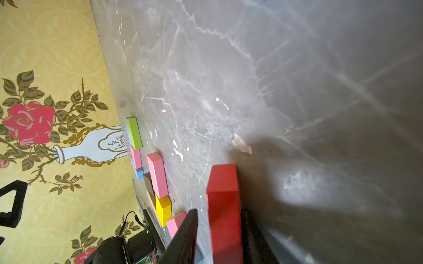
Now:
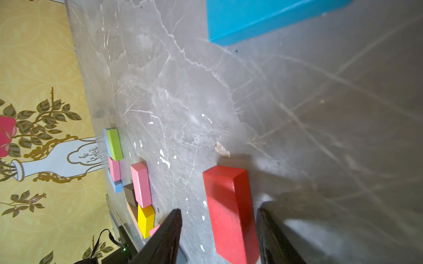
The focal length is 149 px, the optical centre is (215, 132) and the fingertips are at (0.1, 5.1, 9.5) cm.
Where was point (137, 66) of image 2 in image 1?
[147, 47]
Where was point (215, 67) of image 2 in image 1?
[233, 31]
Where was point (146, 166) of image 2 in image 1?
[161, 156]
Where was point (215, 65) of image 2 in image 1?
[233, 27]
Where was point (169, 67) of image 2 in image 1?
[178, 42]
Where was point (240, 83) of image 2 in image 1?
[269, 48]
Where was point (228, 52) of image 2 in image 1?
[251, 4]
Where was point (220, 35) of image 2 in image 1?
out of view
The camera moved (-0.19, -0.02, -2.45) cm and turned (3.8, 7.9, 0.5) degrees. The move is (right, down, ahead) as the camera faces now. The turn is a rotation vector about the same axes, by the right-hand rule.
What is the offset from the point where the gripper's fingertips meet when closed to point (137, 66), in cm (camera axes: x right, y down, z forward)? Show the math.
Same point in image 1: (147, 47)
Lens distortion: small
With the camera's turn undone = (147, 47) rotated by (-3.8, -7.9, -0.5) degrees = (123, 55)
Parallax in x = 123 − 137 = -14 px
Pixels from centre = 123 − 215 = -92 px
Depth = (focal length × move right − pixels from centre × move ahead) ÷ parallax = (149 × (-0.19) − (-92) × (-2.45)) ÷ (-14) = (-28.31 − 225.4) ÷ (-14) = -253.71 ÷ (-14) = 18.1 cm
Right of the camera ≈ -9.6 cm
Down from the camera ≈ -7.6 cm
From the fingertips = (right, down, depth) − fingertips = (-9.6, -7.6, 18.1) − (0.1, 5.1, 9.5) = (-9.7, -12.7, 8.6) cm
Between the fingers? no
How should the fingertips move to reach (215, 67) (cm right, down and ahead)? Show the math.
Same point in image 1: (233, 31)
Lens distortion: small
With the camera's turn undone = (233, 31) rotated by (-3.8, -7.9, -0.5) degrees = (211, 45)
Parallax in y = 45 − 67 = -22 px
Pixels from centre = 45 − 132 = -87 px
Depth = (focal length × move down − pixels from centre × move ahead) ÷ parallax = (149 × (-0.02) − (-87) × (-2.45)) ÷ (-22) = (-2.98 − 213.15) ÷ (-22) = -216.13 ÷ (-22) = 9.8 cm
Right of the camera ≈ 0.0 cm
Down from the camera ≈ -4.0 cm
From the fingertips = (right, down, depth) − fingertips = (0.0, -4.0, 9.8) − (0.1, 5.1, 9.5) = (-0.1, -9.1, 0.3) cm
Between the fingers? no
